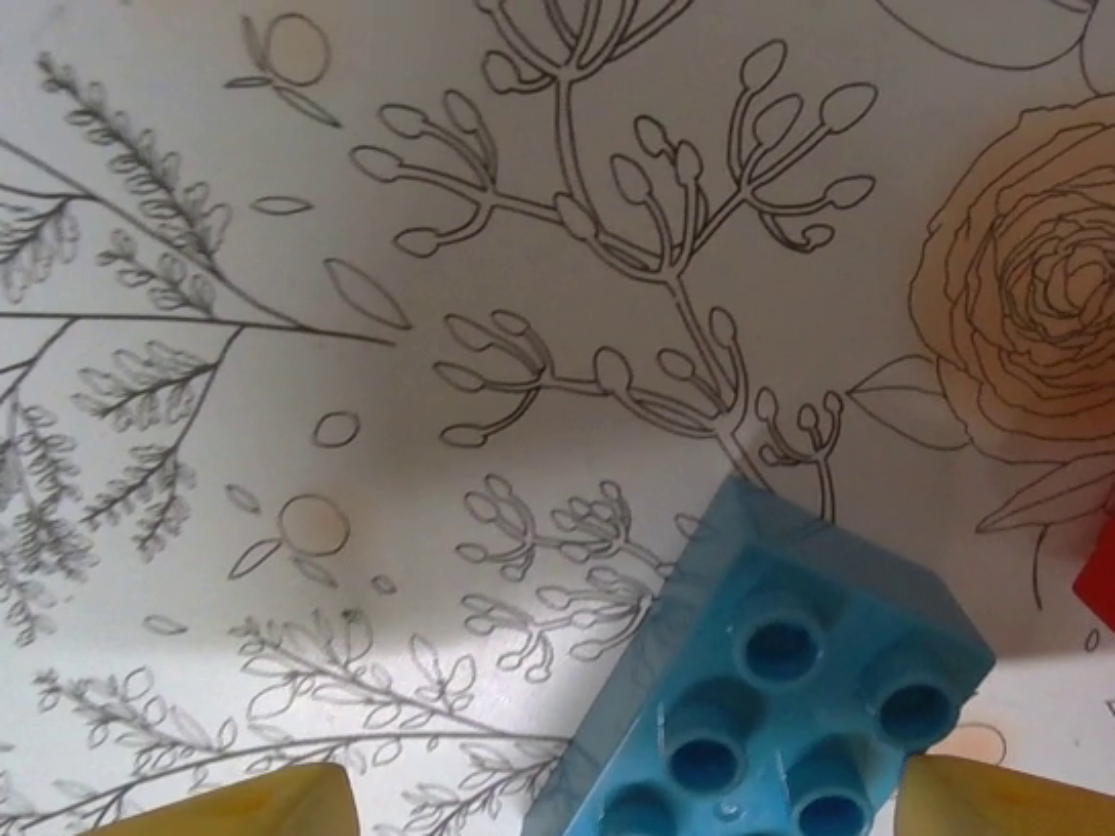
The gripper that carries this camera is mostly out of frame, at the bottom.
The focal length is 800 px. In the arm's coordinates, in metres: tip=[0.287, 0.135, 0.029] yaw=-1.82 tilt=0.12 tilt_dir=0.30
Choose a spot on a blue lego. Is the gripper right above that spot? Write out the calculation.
Blue lego: at (800, 656)
Where the gripper would land: (627, 796)
Offset right in the picture ≈ 0.018 m
Offset up in the picture ≈ 0.019 m
Picture right, in the arm's axes = (cos(yaw), sin(yaw)) = (cos(-1.82), sin(-1.82)) = (-0.247, -0.969)
Picture up, in the arm's axes = (-sin(yaw), cos(yaw)) = (0.969, -0.247)
Move = offset right * picture right + offset up * picture up = 0.018 * (-0.247, -0.969) + 0.019 * (0.969, -0.247) = (0.014, -0.022) m
Goal = tip + move = (0.287, 0.135) + (0.014, -0.022) = (0.301, 0.113) m
Distance to move = sqrt(0.014^2 + (-0.022)^2) = 0.026 m
Lined up (within 0.02 m)? 0.026 >= 0.02, so no
